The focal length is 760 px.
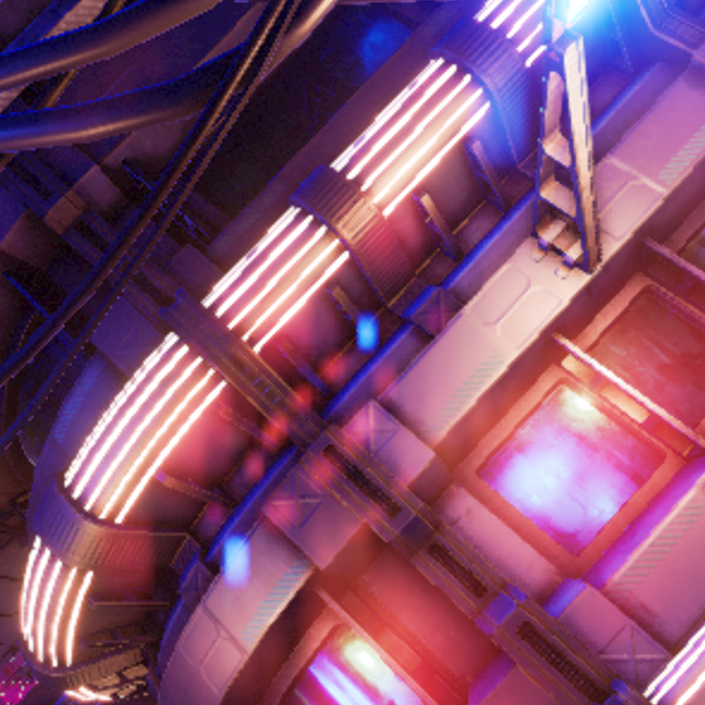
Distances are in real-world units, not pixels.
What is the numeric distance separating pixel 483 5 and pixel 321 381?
13.4ft

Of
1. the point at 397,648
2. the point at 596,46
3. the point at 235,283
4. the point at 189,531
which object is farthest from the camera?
the point at 596,46

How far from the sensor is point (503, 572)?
6.33 meters

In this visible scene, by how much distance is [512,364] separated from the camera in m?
6.57

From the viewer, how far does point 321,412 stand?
23.5 ft

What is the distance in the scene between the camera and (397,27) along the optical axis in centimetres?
901

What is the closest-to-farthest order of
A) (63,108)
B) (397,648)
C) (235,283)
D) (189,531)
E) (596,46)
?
1. (63,108)
2. (397,648)
3. (235,283)
4. (189,531)
5. (596,46)

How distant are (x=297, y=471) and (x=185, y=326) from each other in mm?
1604

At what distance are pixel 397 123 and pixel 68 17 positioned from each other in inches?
110

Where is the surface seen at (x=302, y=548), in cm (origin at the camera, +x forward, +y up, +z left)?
(598, -159, 42)

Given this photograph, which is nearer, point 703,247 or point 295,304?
point 295,304

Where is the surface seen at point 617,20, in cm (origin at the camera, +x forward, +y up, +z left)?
(751, 299, -240)

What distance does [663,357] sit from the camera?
7080mm

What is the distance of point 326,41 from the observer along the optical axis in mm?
9139

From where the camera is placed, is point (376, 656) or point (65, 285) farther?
point (65, 285)

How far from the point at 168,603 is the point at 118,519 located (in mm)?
1279

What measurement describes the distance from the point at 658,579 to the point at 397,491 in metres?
2.04

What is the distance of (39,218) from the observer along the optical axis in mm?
7809

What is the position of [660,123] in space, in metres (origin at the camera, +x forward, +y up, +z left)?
(7.16, 1.97, -2.69)

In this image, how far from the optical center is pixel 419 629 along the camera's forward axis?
6092 mm

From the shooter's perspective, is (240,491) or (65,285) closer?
(240,491)

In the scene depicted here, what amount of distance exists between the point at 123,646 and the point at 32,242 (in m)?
4.45

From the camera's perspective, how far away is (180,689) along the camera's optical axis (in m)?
6.89
